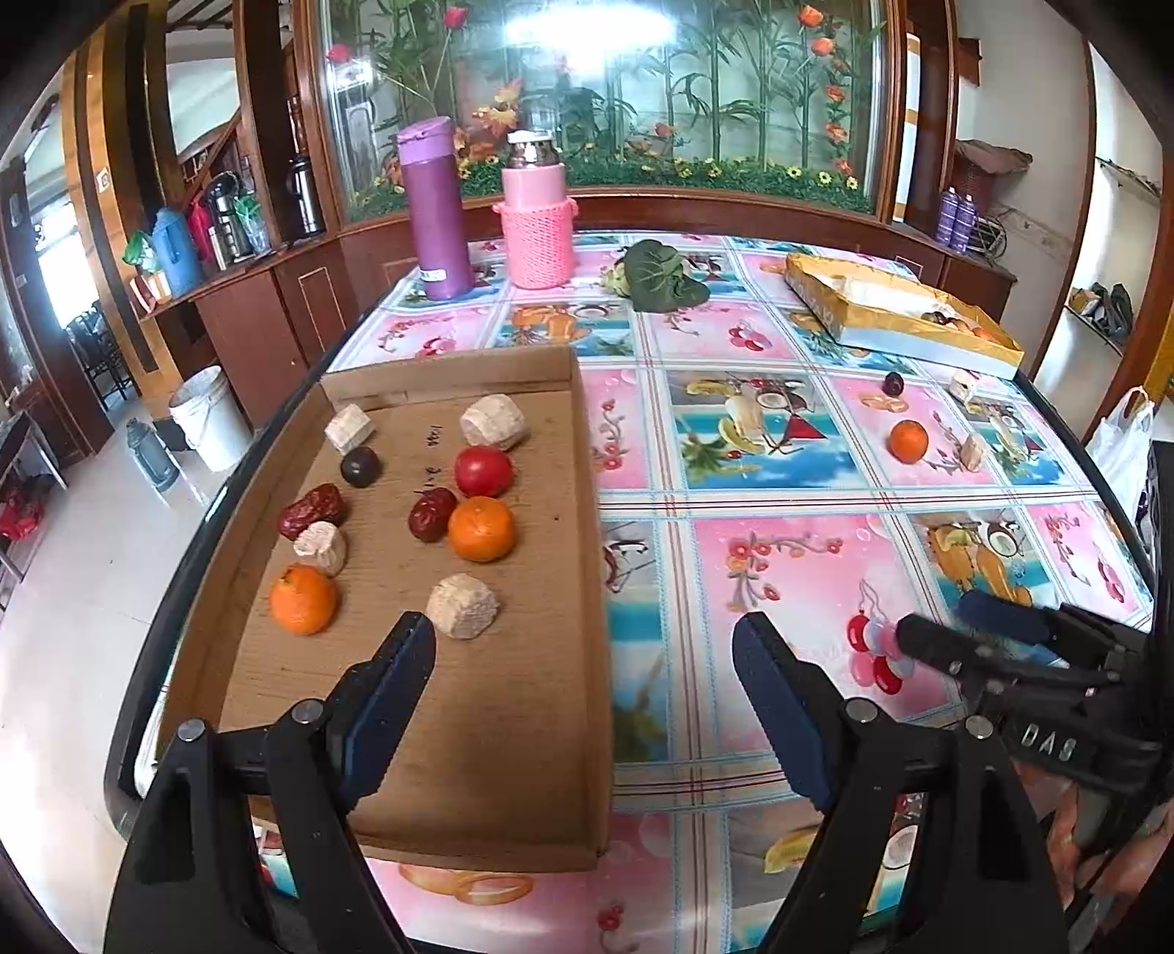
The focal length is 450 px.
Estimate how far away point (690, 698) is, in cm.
17.4
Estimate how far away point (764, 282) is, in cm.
49.0
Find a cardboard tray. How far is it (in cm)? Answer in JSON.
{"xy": [499, 776], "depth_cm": 15.2}
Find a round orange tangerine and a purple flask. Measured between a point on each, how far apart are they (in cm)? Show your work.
Round orange tangerine: pixel (483, 534), depth ≈ 20.9 cm
Purple flask: pixel (425, 144), depth ≈ 34.7 cm
Difference in the image plane ≈ 40.6 cm
Depth difference = 34.7 − 20.9 = 13.8 cm
Straight-line distance = √(difference in the image plane² + depth difference²) = √(40.6² + 13.8²) = 42.9 cm
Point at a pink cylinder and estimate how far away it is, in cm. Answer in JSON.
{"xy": [540, 253], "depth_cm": 44.5}
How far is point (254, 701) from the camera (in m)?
0.166
